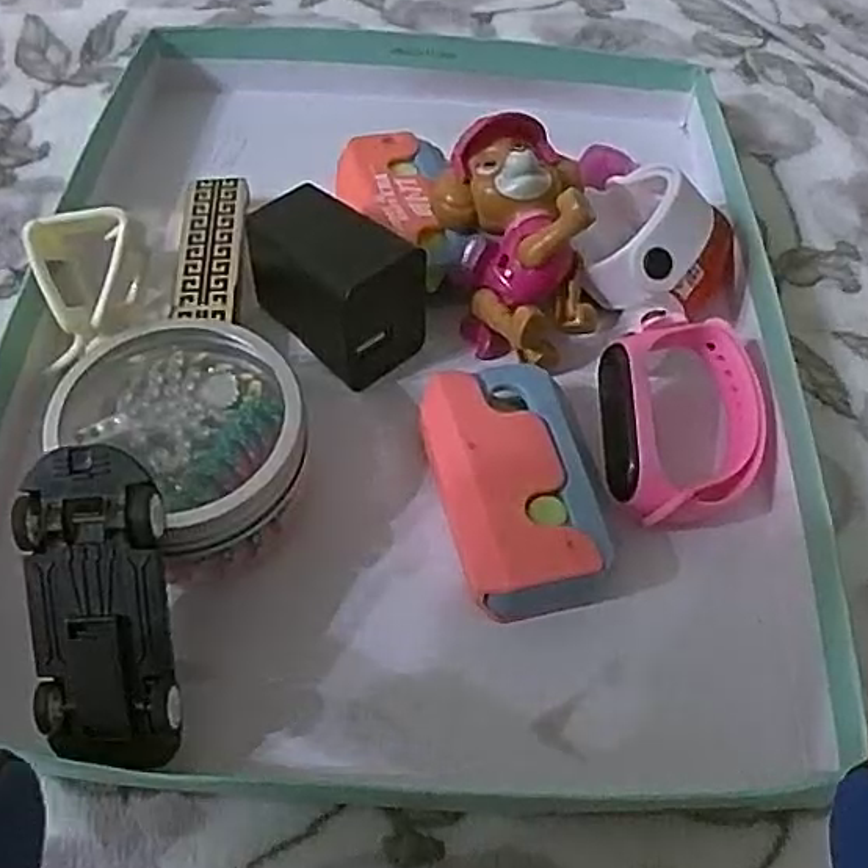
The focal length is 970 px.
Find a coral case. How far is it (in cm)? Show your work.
Pixel: (511, 494)
Edge pixels: (443, 508), (588, 462)
Size in the image = sqrt((588 - 443)^2 + (508 - 462)^2) = 152 px
Real size: about 4.1 cm
Distance from the camera = focal length * real size / size in the image = 970 * 4.1 / 152 = 26.2 cm
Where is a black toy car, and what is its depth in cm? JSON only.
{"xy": [96, 619], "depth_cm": 20.2}
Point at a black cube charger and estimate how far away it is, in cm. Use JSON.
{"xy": [336, 309], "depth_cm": 26.0}
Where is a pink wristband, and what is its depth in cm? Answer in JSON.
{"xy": [688, 431], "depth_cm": 28.9}
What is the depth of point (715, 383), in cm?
30.0
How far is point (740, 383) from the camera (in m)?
0.276
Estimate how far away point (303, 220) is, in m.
0.274
